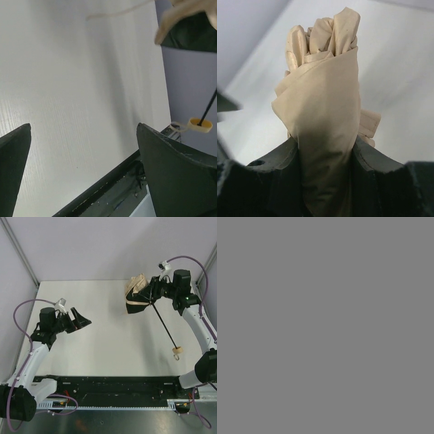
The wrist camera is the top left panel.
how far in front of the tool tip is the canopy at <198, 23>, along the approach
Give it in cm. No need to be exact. ~18 cm
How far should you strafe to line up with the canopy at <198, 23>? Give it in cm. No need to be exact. right by 17 cm
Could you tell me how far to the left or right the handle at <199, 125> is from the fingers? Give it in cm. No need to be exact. right by 30 cm
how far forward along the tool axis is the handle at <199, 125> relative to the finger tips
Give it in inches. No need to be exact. ~7 in
